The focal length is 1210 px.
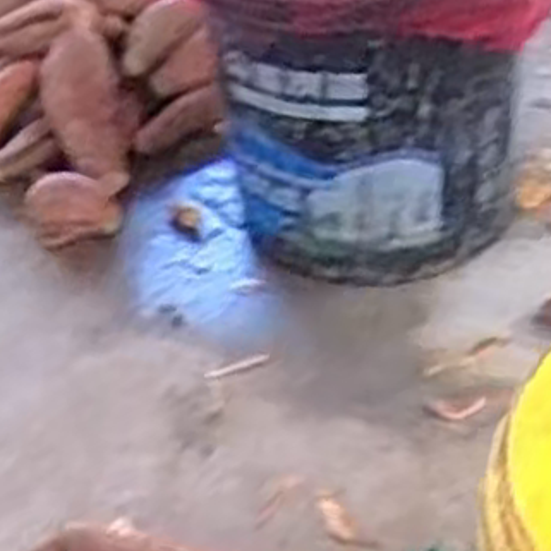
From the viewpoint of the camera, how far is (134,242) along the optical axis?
4.549 feet

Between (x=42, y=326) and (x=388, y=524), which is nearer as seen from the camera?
(x=388, y=524)

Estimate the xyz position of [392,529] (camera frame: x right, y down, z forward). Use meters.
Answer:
(0.098, 0.214, 1.005)

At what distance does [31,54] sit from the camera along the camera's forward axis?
5.274 feet

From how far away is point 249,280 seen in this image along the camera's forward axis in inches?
50.99

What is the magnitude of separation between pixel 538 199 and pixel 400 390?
0.355 meters

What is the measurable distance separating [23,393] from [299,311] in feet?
0.953

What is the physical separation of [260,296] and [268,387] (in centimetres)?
14.3

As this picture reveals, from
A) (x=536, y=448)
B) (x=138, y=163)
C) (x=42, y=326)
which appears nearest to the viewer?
(x=536, y=448)

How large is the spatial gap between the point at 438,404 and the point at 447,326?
10.9 cm

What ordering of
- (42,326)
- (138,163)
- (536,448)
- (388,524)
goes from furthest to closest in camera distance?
(138,163), (42,326), (388,524), (536,448)

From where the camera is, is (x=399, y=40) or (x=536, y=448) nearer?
(x=536, y=448)

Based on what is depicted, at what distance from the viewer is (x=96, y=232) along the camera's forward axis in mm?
1385

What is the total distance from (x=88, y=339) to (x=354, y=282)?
28.4 cm

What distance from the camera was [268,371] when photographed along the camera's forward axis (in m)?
1.170

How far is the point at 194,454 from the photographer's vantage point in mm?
1095

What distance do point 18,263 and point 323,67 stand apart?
17.73 inches

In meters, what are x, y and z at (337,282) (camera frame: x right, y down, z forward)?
(0.065, 0.008, 1.279)

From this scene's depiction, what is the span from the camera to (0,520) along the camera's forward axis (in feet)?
3.435

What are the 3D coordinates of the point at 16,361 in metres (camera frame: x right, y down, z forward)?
(-0.266, 0.088, 1.234)

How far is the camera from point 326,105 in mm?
1150

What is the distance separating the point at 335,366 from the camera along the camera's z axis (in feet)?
3.839
